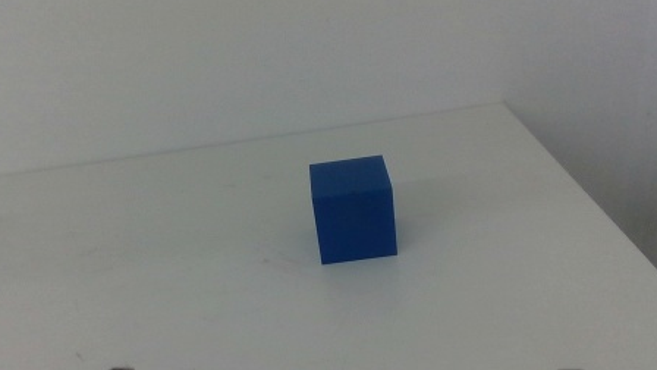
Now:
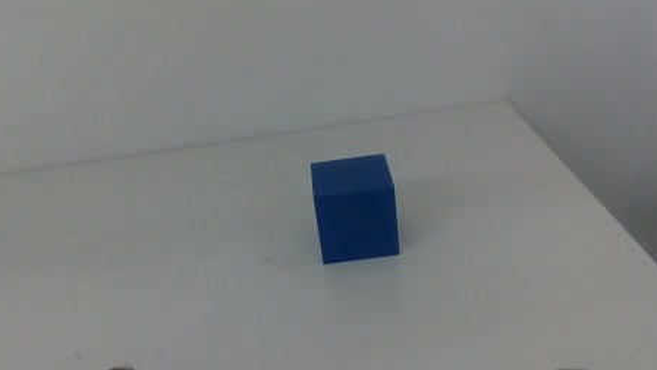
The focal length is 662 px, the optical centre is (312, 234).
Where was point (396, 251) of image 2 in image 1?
[394, 252]
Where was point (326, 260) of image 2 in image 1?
[324, 261]
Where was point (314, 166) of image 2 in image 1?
[312, 168]
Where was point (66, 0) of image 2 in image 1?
[67, 3]
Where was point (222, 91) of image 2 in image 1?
[221, 93]
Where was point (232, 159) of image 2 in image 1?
[231, 161]
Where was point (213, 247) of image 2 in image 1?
[212, 248]
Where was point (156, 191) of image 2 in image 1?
[155, 193]
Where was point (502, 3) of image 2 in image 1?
[499, 6]
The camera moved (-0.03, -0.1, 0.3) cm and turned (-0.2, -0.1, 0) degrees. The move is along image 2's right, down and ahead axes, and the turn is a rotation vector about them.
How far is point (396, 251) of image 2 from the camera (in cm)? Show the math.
Same point in image 1: (394, 252)
Lens distortion: small
Corrected for the turn = (394, 252) rotated by (0.2, 0.1, 0) degrees = (395, 250)
Disparity in x = 395 − 396 = -1 px, too small to triangulate
Depth by eye ≈ 43.6 cm
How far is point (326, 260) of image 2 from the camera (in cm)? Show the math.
Same point in image 1: (324, 261)
Lens distortion: small
Corrected for the turn = (324, 261) rotated by (0.2, 0.1, 0) degrees = (325, 259)
Disparity in x = 325 − 326 = -1 px, too small to triangulate
Depth by eye ≈ 43.6 cm
